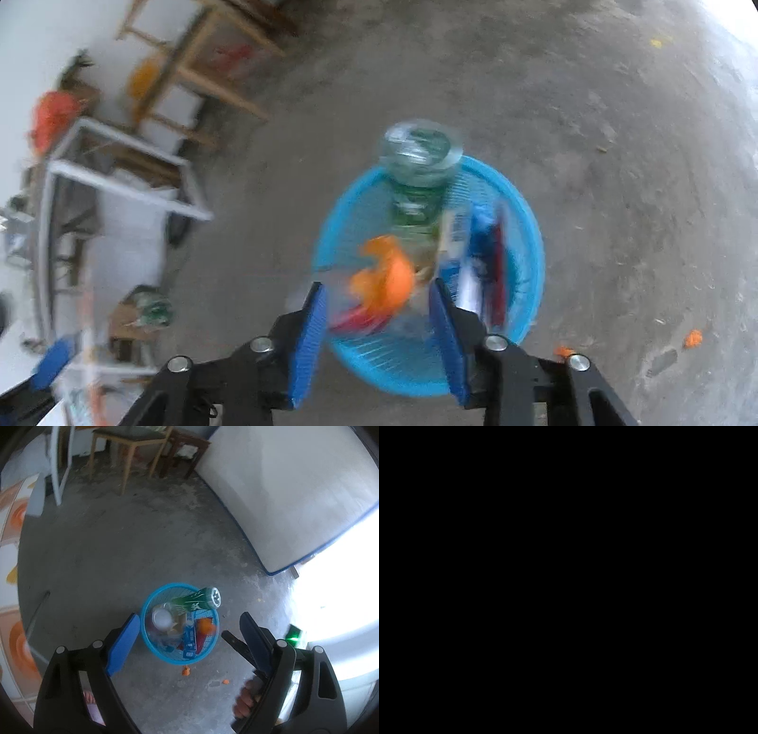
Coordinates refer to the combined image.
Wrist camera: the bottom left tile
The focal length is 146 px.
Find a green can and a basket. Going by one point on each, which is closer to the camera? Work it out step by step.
Green can: pixel (199, 602), depth ≈ 42.0 cm
Basket: pixel (151, 648), depth ≈ 35.6 cm
Compare the depths: 35.6 < 42.0
Closer to the camera: basket
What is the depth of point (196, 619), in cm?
50.6
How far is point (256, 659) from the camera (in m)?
0.084
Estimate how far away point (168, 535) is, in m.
0.796
